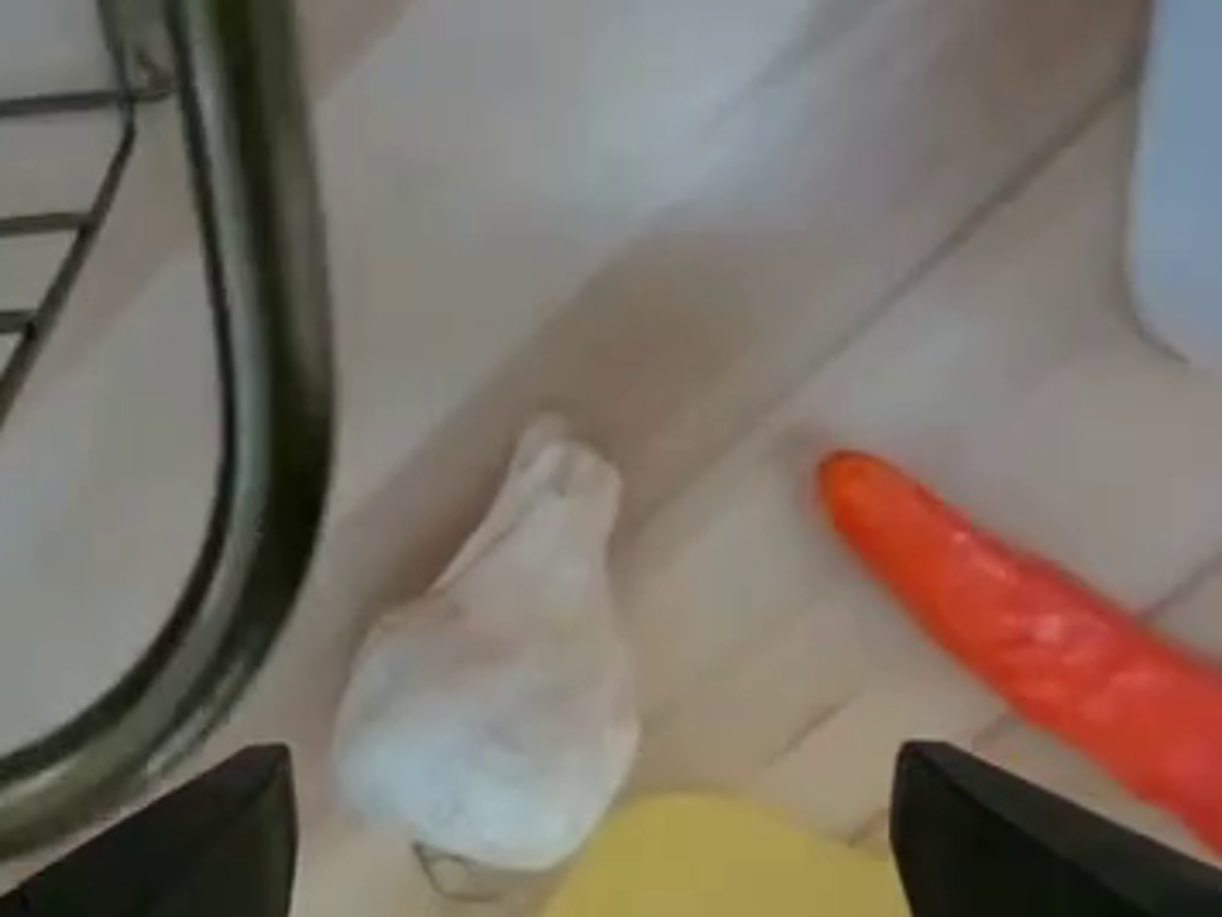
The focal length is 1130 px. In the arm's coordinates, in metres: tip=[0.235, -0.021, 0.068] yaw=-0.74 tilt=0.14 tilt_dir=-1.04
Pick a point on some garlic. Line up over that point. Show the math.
Garlic: at (489, 705)
Spot straight below the gripper: (487, 543)
Offset right in the picture ≈ -0.002 m
Offset up in the picture ≈ -0.020 m
Picture right, in the arm's axes = (cos(yaw), sin(yaw)) = (cos(-0.74), sin(-0.74)) = (0.738, -0.674)
Picture up, in the arm's axes = (-sin(yaw), cos(yaw)) = (0.674, 0.738)
Move = offset right × picture right + offset up × picture up = -0.002 × (0.738, -0.674) + (-0.020) × (0.674, 0.738) = (-0.015, -0.013) m
New position = tip + move = (0.235, -0.021) + (-0.015, -0.013) = (0.220, -0.034) m
Length of the move = √((-0.015)² + (-0.013)²) = 0.01985 m
Lined up before the move (within 0.02 m)? 0.01985 < 0.02, so yes
